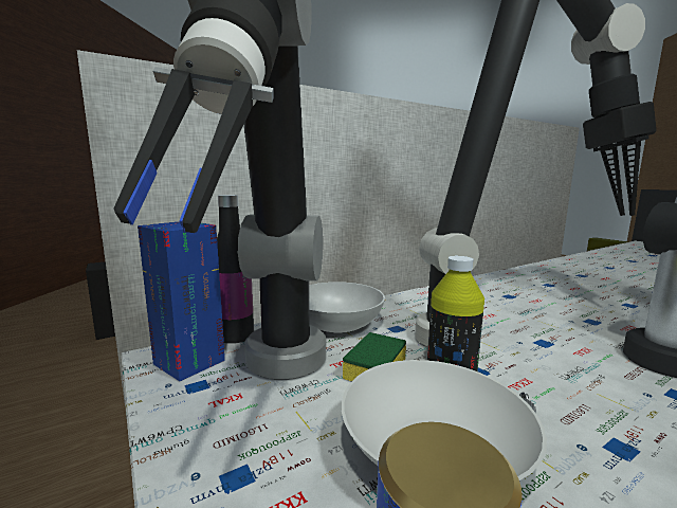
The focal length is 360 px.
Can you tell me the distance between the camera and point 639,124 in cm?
54.1

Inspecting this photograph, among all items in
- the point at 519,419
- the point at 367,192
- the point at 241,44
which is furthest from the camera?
the point at 367,192

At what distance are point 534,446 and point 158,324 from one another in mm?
445

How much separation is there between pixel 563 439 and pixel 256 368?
35.6 cm

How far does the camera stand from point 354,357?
46.7 centimetres

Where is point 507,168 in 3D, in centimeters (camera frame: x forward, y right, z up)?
(143.7, 67.5, 34.1)

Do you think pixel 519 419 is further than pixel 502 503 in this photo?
Yes

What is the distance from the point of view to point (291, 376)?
18.34 inches

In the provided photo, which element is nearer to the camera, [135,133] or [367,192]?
[135,133]

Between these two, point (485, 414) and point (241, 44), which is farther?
point (485, 414)

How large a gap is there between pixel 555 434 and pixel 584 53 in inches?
22.85

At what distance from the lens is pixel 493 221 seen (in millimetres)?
1453

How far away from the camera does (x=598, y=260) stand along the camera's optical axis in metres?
1.154

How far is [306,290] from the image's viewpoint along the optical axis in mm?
486

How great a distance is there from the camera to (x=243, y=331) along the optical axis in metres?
0.574

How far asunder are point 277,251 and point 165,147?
0.730ft

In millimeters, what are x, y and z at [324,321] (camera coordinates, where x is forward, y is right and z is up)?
(567, -23, -106)

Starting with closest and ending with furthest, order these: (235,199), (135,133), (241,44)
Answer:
(241,44) < (235,199) < (135,133)

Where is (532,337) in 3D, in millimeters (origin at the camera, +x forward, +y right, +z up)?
(601, 325, -139)

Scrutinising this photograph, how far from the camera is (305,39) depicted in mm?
351

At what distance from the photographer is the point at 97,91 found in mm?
698

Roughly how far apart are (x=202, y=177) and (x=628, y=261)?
53.95 inches

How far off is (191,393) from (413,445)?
1.074ft
